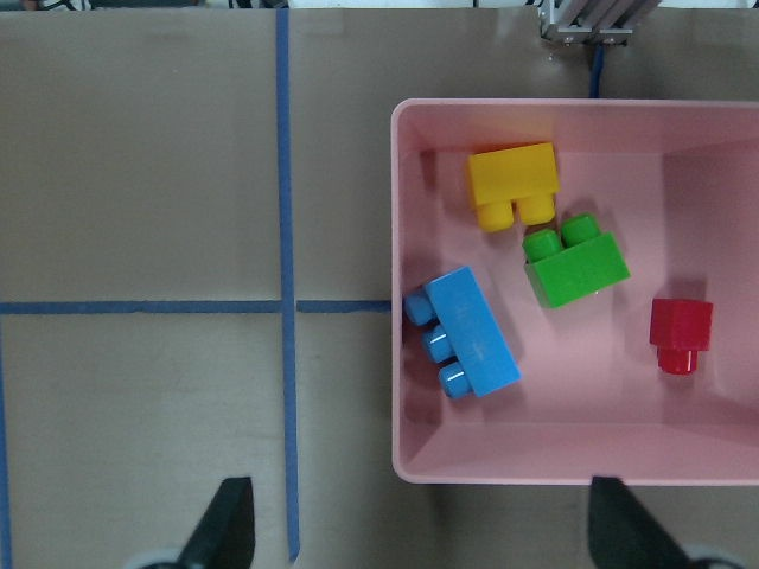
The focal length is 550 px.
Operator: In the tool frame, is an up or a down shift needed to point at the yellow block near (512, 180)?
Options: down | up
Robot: up
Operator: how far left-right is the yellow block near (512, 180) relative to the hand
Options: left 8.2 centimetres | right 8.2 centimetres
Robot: right 8.2 centimetres
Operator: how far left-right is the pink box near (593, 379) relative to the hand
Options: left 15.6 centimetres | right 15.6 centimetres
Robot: right 15.6 centimetres
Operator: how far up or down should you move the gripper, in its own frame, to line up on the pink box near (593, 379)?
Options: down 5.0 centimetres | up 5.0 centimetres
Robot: down 5.0 centimetres
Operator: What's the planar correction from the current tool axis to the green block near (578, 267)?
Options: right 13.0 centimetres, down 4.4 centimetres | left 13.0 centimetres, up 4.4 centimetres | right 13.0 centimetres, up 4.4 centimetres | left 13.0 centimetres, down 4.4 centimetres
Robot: right 13.0 centimetres, up 4.4 centimetres
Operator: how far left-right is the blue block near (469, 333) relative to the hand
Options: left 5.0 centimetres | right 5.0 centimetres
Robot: right 5.0 centimetres
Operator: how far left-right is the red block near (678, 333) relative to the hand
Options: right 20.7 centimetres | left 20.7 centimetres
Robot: right 20.7 centimetres
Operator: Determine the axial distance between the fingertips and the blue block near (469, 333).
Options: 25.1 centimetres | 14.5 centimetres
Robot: 25.1 centimetres
